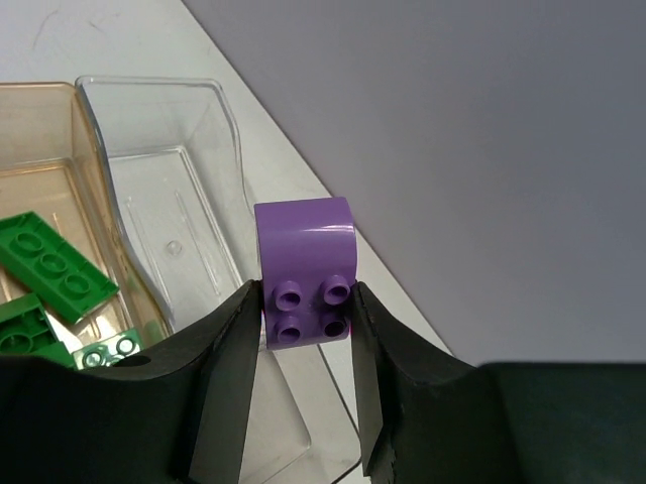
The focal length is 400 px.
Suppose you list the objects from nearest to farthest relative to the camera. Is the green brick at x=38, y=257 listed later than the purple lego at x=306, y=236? yes
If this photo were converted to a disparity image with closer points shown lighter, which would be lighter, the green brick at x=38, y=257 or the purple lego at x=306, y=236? the purple lego
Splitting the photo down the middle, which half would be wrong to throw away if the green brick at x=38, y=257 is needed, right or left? left
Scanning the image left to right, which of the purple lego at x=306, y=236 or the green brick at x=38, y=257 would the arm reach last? the purple lego
